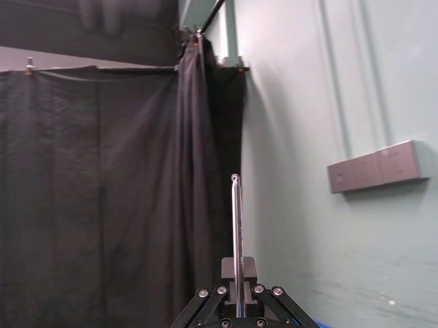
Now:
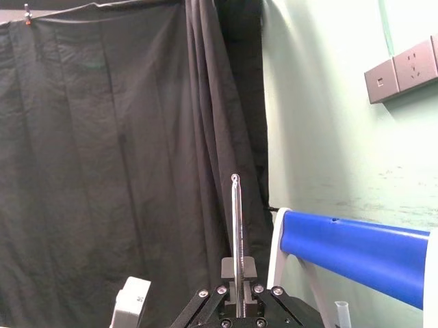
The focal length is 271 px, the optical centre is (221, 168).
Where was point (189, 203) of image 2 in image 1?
[160, 262]
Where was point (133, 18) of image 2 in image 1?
[129, 82]
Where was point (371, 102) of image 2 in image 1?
[332, 192]
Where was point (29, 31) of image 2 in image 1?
[27, 80]
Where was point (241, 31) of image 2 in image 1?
[225, 105]
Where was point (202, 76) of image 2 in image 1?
[187, 145]
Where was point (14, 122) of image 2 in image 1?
out of view
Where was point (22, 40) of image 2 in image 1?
[19, 88]
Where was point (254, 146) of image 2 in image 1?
[228, 210]
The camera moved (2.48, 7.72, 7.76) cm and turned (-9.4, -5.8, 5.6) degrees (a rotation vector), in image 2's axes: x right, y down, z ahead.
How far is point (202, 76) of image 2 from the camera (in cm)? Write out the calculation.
Match in image 1: (187, 145)
Lens distortion: small
Corrected for the turn = (187, 145) rotated by (9.4, 5.8, -5.6) degrees = (210, 102)
Disparity in y = 102 - 76 = 26 px
Pixels from centre = 102 - 168 = -66 px
Depth = (focal length · move down - pixels from centre · move ahead) / disparity = (271 · 7.72 - (-66) · 7.76) / 26 = (2092.12 - (-512.16)) / 26 = 2604.28 / 26 = 100.2 cm
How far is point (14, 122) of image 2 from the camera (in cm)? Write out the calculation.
Match in image 1: out of view, so can't triangulate
Depth by eye ≈ 114.1 cm
